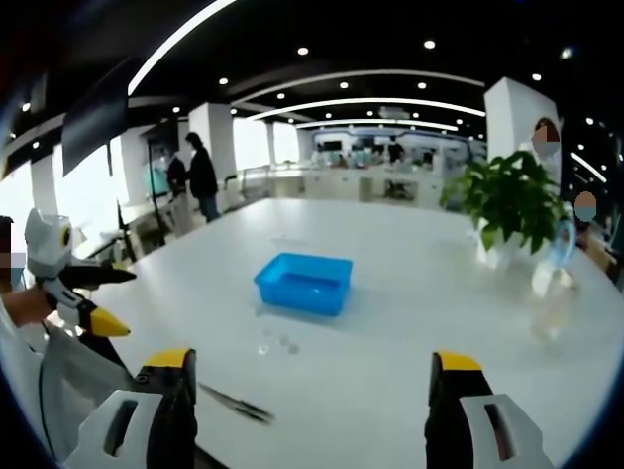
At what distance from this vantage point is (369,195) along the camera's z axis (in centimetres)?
287.8

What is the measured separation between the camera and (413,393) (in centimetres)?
19.6

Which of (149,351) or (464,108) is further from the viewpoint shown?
(464,108)

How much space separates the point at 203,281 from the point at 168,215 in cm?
190.3

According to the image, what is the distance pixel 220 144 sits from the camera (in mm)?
3312

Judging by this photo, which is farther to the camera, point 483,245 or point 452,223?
point 452,223

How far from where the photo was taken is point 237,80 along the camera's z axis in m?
2.54

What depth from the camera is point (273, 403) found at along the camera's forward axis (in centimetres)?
20.3

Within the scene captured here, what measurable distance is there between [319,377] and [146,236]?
8.263ft

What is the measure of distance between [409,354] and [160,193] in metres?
2.04

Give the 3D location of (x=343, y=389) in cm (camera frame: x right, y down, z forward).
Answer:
(4.2, 20.7, 22.1)

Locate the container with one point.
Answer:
(302,282)

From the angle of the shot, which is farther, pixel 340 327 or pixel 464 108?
pixel 464 108

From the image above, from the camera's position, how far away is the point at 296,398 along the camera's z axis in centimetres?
21.2

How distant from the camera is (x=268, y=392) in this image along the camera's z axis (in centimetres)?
22.0

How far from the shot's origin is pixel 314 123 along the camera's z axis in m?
4.36

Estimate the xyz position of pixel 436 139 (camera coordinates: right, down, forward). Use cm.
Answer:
(270.1, -213.1, 362.7)

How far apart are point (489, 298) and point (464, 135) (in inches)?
198.32
